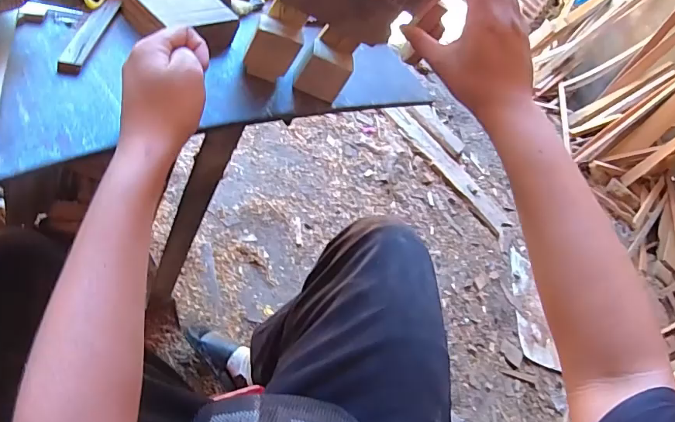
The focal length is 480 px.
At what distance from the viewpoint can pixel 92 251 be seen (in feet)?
0.926

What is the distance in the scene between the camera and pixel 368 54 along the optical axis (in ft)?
2.107

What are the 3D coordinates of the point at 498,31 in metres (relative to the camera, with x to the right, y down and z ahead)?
(0.131, -0.153, 0.359)

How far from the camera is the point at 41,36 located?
390mm

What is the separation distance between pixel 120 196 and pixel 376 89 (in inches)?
14.80

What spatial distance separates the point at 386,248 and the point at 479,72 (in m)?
0.289

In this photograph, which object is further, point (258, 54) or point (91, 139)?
point (258, 54)

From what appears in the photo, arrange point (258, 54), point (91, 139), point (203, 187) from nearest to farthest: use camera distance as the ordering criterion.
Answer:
point (91, 139), point (258, 54), point (203, 187)

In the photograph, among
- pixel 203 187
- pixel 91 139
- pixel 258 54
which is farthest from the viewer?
pixel 203 187

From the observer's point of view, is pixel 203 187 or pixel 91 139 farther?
pixel 203 187

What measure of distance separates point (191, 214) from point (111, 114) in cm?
38.4

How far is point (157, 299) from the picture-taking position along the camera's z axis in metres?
0.949

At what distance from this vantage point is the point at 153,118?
0.322 metres

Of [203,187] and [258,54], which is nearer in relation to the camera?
[258,54]

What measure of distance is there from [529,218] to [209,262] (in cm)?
93.1

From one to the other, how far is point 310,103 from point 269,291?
0.817 meters

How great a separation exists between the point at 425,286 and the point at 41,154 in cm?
45.3

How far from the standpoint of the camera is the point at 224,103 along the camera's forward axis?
1.478 feet

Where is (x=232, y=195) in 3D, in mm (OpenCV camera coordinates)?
(-299, -49, 1356)

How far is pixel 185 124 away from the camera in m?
0.334

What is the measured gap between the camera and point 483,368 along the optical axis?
1.528 m

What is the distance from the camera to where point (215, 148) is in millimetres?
636

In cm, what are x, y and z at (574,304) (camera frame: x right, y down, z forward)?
(17.8, 6.3, 32.2)
